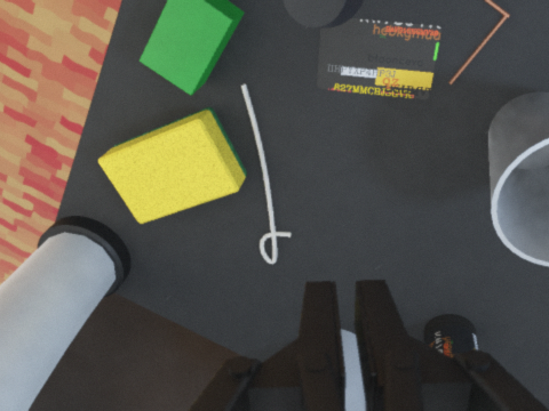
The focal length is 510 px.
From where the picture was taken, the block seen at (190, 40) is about 14 in away.
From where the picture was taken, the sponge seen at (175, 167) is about 17 in away.
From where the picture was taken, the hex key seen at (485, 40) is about 14 in away.
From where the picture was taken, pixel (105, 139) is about 18 in away.
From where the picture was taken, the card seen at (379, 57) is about 15 in away.
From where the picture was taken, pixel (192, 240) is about 20 in away.
